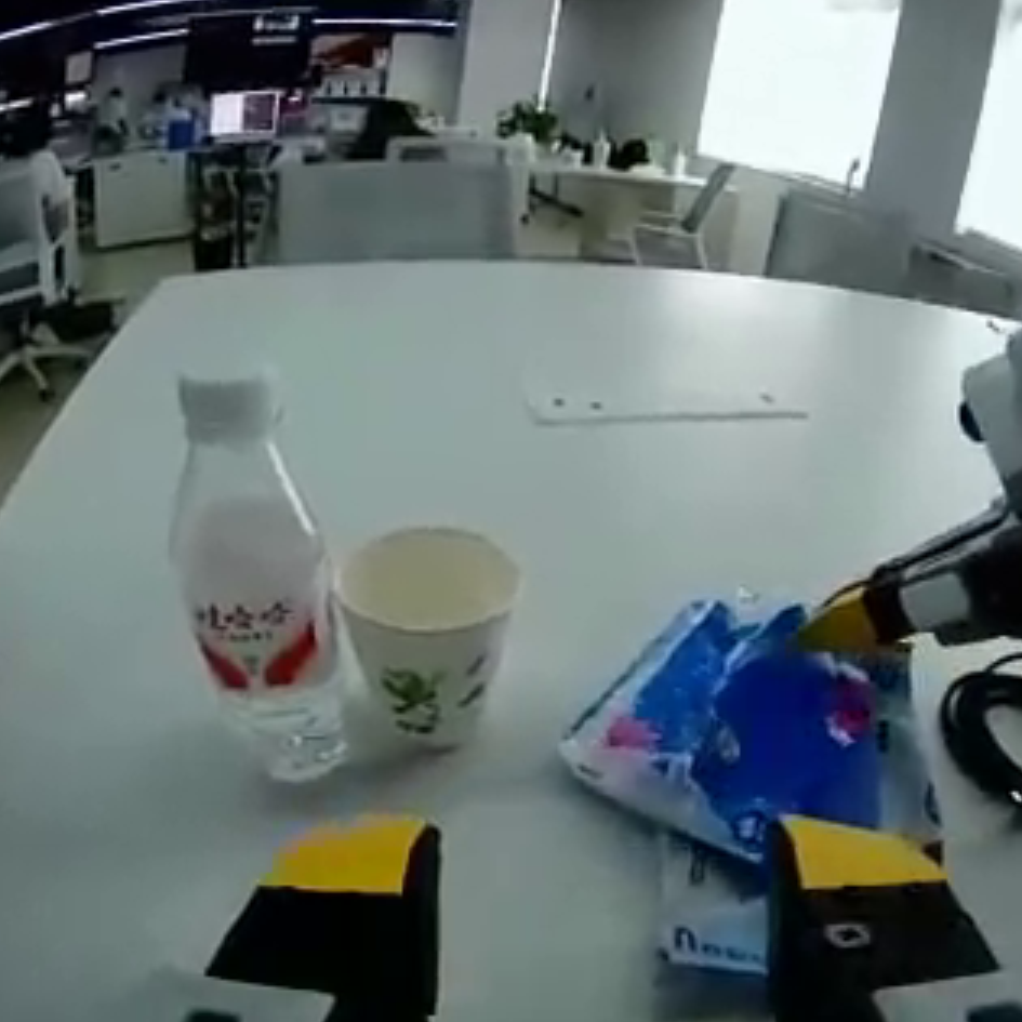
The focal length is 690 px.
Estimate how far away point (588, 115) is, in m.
5.577
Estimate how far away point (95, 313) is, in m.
2.472
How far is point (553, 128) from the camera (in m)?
3.215
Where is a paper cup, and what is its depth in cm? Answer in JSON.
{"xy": [429, 598], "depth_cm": 28.7}
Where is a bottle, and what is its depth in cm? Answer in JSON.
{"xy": [248, 553], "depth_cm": 19.3}
